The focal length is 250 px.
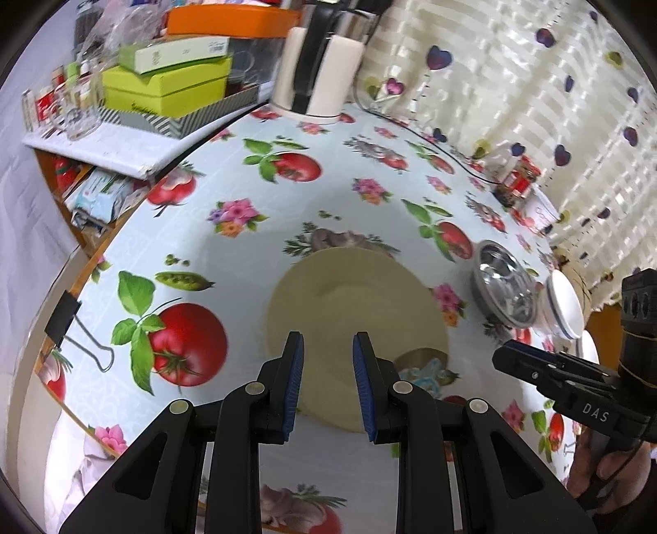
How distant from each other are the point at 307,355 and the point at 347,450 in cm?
8.3

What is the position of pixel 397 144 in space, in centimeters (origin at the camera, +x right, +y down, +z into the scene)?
(14.5, -27.0, 45.4)

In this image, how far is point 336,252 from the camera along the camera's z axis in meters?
0.21

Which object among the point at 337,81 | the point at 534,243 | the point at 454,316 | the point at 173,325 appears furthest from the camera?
the point at 534,243

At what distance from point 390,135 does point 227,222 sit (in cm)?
42.0

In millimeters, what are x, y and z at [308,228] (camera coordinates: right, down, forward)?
(-19, -49, 258)

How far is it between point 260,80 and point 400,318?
0.62m

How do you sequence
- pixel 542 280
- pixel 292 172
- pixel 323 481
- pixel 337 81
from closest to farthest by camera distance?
1. pixel 323 481
2. pixel 292 172
3. pixel 337 81
4. pixel 542 280

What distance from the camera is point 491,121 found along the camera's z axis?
0.45 meters

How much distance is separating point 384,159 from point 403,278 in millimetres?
268

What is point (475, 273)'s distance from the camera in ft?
0.83

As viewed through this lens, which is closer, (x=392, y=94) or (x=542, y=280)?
(x=542, y=280)

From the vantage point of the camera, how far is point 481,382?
0.710ft

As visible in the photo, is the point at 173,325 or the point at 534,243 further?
the point at 534,243

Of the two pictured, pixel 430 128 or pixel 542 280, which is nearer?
pixel 542 280

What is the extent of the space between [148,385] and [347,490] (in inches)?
6.60

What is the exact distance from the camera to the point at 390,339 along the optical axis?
0.637ft

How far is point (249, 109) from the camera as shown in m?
0.41

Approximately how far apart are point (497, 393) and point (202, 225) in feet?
1.19

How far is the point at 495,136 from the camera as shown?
46.9 centimetres

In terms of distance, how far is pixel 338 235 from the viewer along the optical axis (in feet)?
0.87

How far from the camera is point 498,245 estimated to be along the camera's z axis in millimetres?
293

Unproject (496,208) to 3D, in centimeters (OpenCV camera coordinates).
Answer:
(38.1, -15.1, 45.8)
